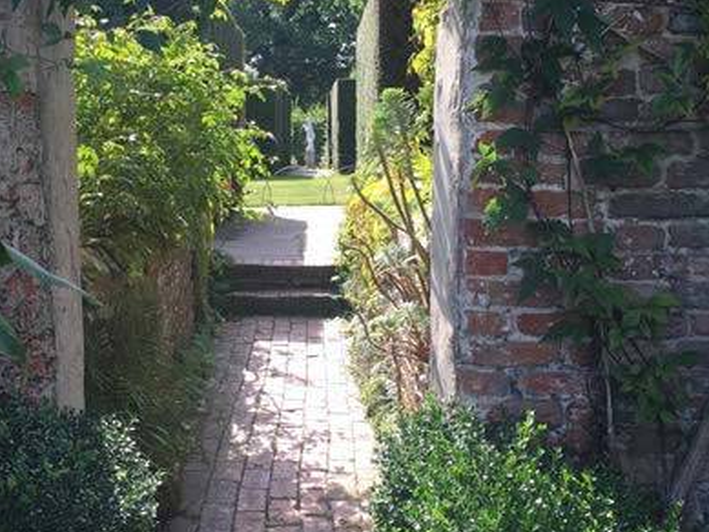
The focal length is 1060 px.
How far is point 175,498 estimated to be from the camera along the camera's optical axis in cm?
427

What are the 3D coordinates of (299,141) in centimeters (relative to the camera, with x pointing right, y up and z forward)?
(-147, 335, 2842)

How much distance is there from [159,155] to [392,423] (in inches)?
62.8

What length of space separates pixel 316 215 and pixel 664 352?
10.1 m

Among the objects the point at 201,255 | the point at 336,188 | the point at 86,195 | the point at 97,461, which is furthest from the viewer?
the point at 336,188

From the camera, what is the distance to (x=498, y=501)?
2.52 m

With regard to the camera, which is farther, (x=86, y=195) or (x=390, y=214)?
(x=390, y=214)

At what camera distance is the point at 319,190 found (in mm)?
16695

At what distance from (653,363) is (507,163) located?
0.71 m

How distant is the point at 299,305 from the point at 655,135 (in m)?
5.57

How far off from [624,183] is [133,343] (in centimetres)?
206

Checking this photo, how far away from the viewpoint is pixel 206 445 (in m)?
5.13

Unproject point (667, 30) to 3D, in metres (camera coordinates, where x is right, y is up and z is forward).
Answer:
(0.91, 0.68, 3.09)

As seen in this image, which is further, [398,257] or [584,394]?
[398,257]

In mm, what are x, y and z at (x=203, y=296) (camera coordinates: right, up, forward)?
(-1037, -205, 7276)

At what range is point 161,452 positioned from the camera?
4.19 m

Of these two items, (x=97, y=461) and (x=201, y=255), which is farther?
(x=201, y=255)

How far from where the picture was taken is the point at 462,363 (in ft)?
10.5

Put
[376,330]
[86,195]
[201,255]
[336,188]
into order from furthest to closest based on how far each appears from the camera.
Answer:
1. [336,188]
2. [201,255]
3. [376,330]
4. [86,195]

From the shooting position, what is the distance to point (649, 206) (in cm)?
316

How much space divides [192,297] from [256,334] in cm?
93

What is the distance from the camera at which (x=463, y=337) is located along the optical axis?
10.5 ft

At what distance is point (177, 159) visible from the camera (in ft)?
16.6
